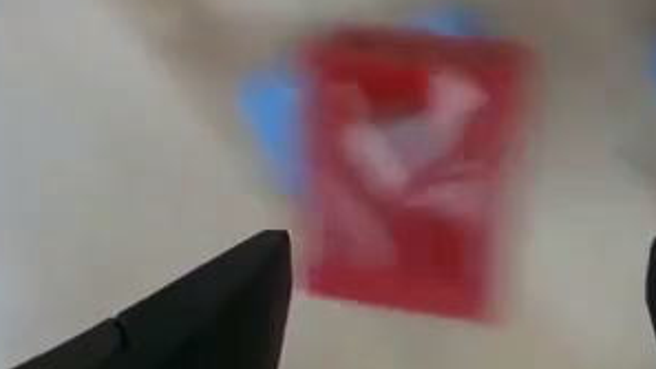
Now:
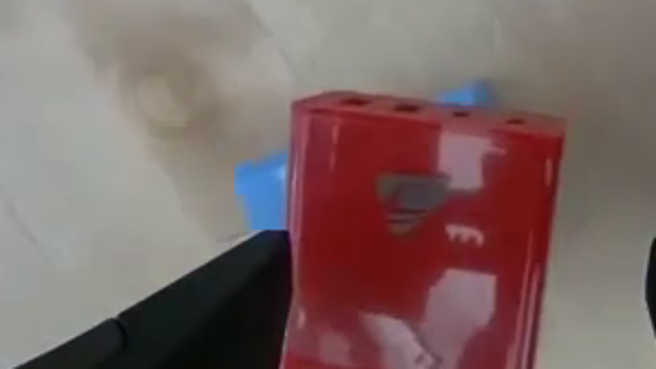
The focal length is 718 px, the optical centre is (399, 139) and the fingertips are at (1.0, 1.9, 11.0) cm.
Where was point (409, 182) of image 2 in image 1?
[398, 117]
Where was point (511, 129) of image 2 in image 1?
[484, 74]
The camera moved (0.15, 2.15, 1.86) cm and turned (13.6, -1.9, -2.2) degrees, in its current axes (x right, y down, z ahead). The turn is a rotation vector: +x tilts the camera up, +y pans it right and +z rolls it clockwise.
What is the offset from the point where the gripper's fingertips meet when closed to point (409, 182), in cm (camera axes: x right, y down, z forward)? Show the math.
Match in image 1: (398, 117)
Lens distortion: small
With the camera's turn undone = (398, 117) rotated by (-13.6, 1.9, 2.2) degrees = (420, 290)
Shift in y = 290 - 182 = 108 px
Pixels from centre = 290 - 139 = 151 px
Depth = (focal length * move down - pixels from centre * move ahead) / shift = (718 * 2.15 - 151 * 1.86) / 108 = (1543.7 - 280.86) / 108 = 1262.84 / 108 = 11.7 cm
Right of the camera = (x - centre x) * depth / focal length = (409 - 399) * 11.7 / 718 = 0.2 cm
Down from the camera = (y - centre y) * depth / focal length = (182 - 139) * 11.7 / 718 = 0.7 cm
From the fingertips = (right, down, depth) - fingertips = (0.2, 0.7, 11.7) - (1.0, 1.9, 11.0) = (-0.8, -1.2, 0.7) cm
Between the fingers? maybe
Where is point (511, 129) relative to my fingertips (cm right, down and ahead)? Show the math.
Match in image 1: (484, 74)
Lens distortion: small
With the camera's turn undone = (484, 74) rotated by (-13.6, 1.9, 2.2) degrees = (508, 249)
Shift in y = 249 - 129 = 120 px
Pixels from centre = 249 - 139 = 110 px
Depth = (focal length * move down - pixels from centre * move ahead) / shift = (718 * 2.15 - 110 * 1.86) / 120 = (1543.7 - 204.6) / 120 = 1339.1 / 120 = 11.2 cm
Right of the camera = (x - centre x) * depth / focal length = (511 - 399) * 11.2 / 718 = 1.7 cm
Down from the camera = (y - centre y) * depth / focal length = (129 - 139) * 11.2 / 718 = -0.2 cm
From the fingertips = (right, down, depth) - fingertips = (1.7, -0.2, 11.2) - (1.0, 1.9, 11.0) = (0.7, -2.1, 0.2) cm
Between the fingers? no
